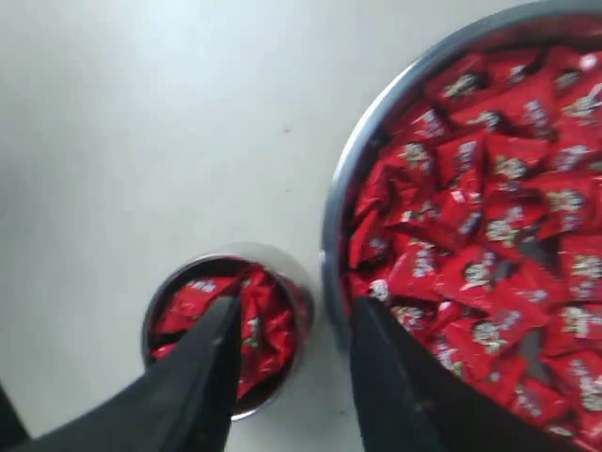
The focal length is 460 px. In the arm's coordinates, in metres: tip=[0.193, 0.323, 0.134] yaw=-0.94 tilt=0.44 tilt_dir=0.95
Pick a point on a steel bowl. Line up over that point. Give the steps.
Steel bowl: pixel (542, 23)
Spot straight below the gripper: (326, 286)
Gap right in the image ~ 0.102 m
Gap up in the image ~ 0.128 m
Image right, in the arm's axes = (cos(yaw), sin(yaw)) = (cos(-0.94), sin(-0.94)) = (0.590, -0.808)
Image up, in the arm's axes = (-sin(yaw), cos(yaw)) = (0.808, 0.590)
Move = gap right * image right + gap up * image up = 0.102 * (0.590, -0.808) + 0.128 * (0.808, 0.590) = (0.164, -0.007) m
New position = tip + move = (0.193, 0.323) + (0.164, -0.007) = (0.357, 0.316) m
Length of the move = sqrt(0.164**2 + (-0.007)**2) = 0.164 m
Lined up before the move (within 0.02 m)? 0.164 >= 0.02, so no
